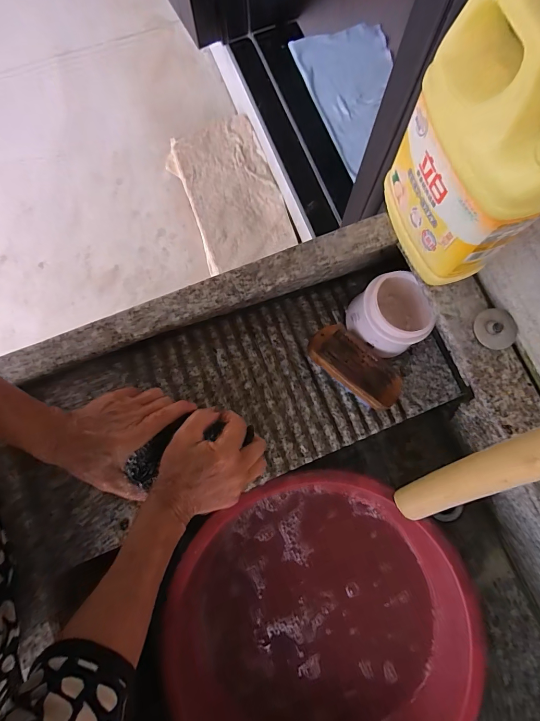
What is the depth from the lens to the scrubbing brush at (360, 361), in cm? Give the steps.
Edges: (314, 333), (395, 403)
Physical span across the line of sight ≈ 13.9 cm
Span in pixels = √((395 - 314)² + (403 - 333)²) = 107 px
Focal length ≈ 360 px
Depth = focal length × physical span / span in pixels = 360 × 13.9 / 107 = 46.8 cm
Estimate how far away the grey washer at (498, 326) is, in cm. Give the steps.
Edges: (473, 329), (518, 329)
Physical span across the line of sight ≈ 5.0 cm
Span in pixels = 518 - 473 = 45 px
Depth = focal length × physical span / span in pixels = 360 × 5.0 / 45 = 40.0 cm
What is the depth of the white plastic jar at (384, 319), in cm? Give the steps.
Edges: (346, 328), (417, 280)
Physical span across the line of sight ≈ 11.2 cm
Span in pixels = √((417 - 346)² + (328 - 280)²) = 86 px
Depth = focal length × physical span / span in pixels = 360 × 11.2 / 86 = 46.9 cm
